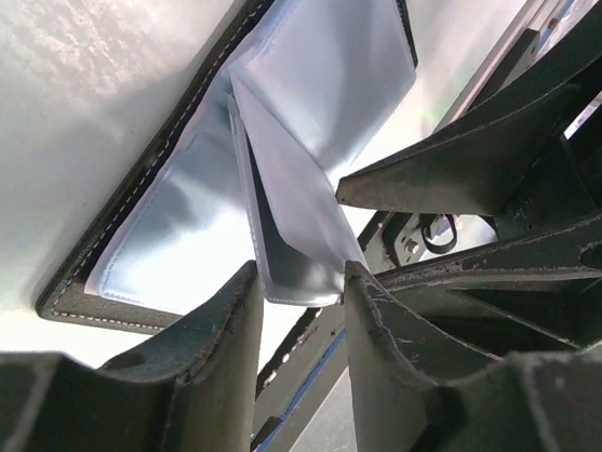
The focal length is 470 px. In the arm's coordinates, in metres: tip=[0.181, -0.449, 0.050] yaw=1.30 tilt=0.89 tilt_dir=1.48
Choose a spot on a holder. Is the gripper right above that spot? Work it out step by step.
Holder: pixel (94, 304)
Where the gripper would land: (223, 219)
Error right in the image ≈ -0.051 m
Error up in the image ≈ -0.001 m
Image right, in the arm's axes = (cos(yaw), sin(yaw)) = (cos(1.30), sin(1.30)) = (0.267, 0.964)
Image up, in the arm's axes = (-sin(yaw), cos(yaw)) = (-0.964, 0.267)
Move = error right · image right + error up · image up = -0.051 · (0.267, 0.964) + (-0.001) · (-0.964, 0.267) = (-0.013, -0.049) m
New position = tip + move = (0.181, -0.449) + (-0.013, -0.049) = (0.168, -0.498) m
Length of the move = √((-0.013)² + (-0.049)²) = 0.051 m
Lined up (within 0.02 m)? 0.051 ≥ 0.02, so no
